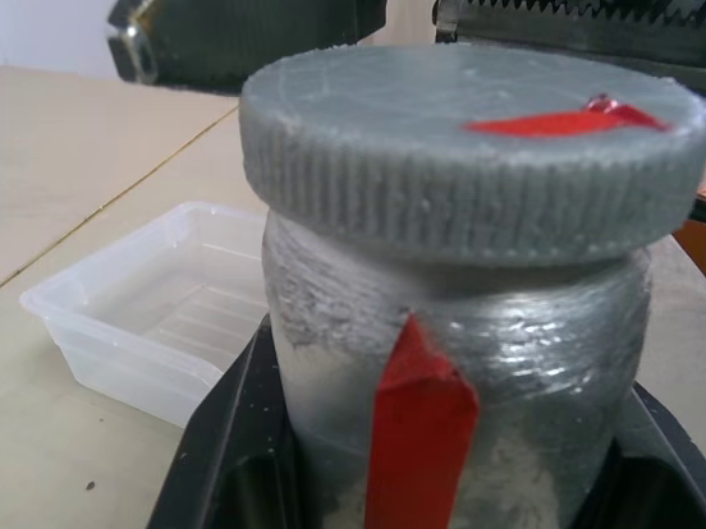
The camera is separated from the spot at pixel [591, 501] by 61 mm.
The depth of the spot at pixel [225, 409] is 64 mm.
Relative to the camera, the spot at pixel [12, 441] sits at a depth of 170 mm.
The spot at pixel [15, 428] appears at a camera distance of 174 mm.
